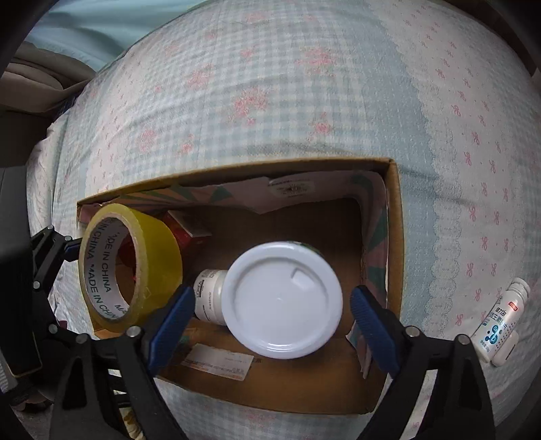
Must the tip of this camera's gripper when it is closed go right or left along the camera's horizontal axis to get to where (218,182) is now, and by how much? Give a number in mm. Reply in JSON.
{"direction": "left", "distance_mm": 32}

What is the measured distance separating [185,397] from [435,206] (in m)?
0.44

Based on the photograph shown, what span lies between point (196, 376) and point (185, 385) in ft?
0.04

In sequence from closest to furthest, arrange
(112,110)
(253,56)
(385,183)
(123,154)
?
1. (385,183)
2. (253,56)
3. (123,154)
4. (112,110)

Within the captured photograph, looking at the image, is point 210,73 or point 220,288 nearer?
point 220,288

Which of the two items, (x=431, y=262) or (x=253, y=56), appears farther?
(x=253, y=56)

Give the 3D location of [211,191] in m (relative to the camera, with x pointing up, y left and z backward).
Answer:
(0.027, 0.040, -0.136)

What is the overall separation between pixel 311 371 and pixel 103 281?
0.20m

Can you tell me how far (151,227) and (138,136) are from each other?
9.33 inches

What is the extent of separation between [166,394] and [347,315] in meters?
0.35

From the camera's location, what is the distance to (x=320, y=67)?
178 millimetres

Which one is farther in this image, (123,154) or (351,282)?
(123,154)

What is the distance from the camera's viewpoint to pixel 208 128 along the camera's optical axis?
0.22 m

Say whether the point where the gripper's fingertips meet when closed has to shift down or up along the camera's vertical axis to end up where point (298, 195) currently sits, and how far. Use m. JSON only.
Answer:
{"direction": "up", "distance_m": 0.064}

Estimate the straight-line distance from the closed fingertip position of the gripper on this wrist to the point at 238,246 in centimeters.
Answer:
9.0

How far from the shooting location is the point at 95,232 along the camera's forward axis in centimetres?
12.7

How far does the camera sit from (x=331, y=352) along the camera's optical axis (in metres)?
0.16

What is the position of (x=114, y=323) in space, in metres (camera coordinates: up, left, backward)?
(-0.065, 0.110, -0.105)

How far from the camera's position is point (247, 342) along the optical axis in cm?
12.5

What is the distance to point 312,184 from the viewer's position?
127 millimetres

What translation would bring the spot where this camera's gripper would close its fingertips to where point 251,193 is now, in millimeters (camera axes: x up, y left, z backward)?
(62, 14, -7)

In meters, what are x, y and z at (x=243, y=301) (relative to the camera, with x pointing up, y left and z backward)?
(-0.045, 0.018, -0.128)

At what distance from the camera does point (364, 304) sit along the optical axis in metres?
0.09

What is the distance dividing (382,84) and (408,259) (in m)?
0.19

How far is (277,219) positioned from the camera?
19.7cm

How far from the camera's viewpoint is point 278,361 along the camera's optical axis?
156 mm

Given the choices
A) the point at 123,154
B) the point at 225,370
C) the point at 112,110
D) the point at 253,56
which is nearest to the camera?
the point at 225,370
